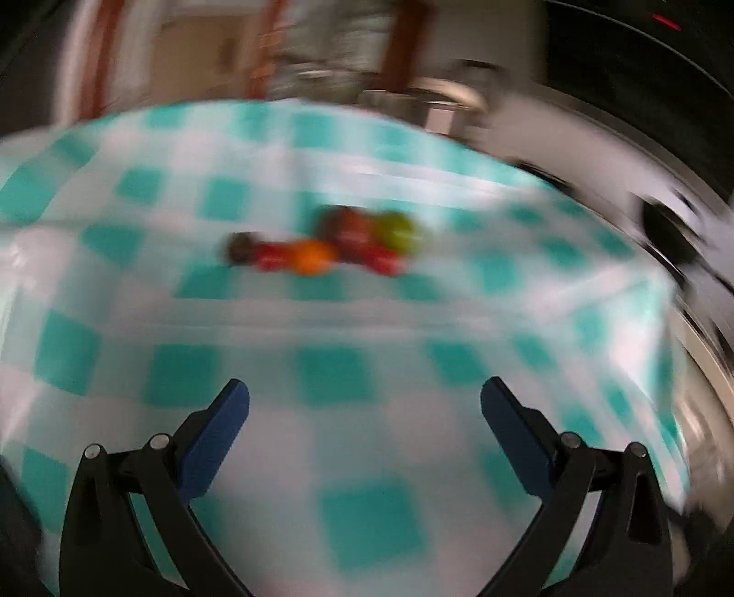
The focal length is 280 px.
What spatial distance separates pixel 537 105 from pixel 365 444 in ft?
4.33

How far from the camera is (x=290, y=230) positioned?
0.33m

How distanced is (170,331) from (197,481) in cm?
18.5

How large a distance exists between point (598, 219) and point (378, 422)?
492 mm

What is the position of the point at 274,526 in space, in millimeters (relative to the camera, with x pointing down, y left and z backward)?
(126, 51, -116)

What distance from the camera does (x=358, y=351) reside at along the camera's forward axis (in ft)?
0.78

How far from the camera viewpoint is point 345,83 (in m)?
1.22

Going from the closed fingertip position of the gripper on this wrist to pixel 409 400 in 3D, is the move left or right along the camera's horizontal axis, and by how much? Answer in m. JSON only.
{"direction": "right", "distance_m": 0.035}

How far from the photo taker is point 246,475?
13.6 cm

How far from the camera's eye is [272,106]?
10.94 inches

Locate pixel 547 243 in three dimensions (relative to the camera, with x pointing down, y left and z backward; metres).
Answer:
(-0.085, -0.263, -0.342)

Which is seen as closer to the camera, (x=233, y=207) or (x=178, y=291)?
(x=178, y=291)

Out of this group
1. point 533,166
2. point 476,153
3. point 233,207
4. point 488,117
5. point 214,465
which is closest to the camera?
point 214,465

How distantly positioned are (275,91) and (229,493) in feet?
5.44

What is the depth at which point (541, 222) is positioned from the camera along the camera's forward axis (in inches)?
14.90

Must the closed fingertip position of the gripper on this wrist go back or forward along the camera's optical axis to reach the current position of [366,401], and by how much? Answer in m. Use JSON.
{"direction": "forward", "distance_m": 0.070}

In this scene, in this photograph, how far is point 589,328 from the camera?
286mm

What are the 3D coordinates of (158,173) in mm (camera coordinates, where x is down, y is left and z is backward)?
(-156, 252, -249)

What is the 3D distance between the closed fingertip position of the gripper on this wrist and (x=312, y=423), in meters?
0.07

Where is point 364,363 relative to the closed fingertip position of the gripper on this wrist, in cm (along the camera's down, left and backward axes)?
(1.5, 0.0, -9.9)

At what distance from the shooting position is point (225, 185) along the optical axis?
0.29 m

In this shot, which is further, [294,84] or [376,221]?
[294,84]

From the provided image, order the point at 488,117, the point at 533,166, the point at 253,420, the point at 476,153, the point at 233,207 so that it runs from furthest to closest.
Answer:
the point at 488,117 > the point at 533,166 > the point at 476,153 > the point at 233,207 > the point at 253,420

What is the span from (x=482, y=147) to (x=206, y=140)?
117.5 cm

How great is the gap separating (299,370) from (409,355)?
0.322 ft

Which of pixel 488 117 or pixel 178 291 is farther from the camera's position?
pixel 488 117

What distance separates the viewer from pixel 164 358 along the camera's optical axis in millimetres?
179
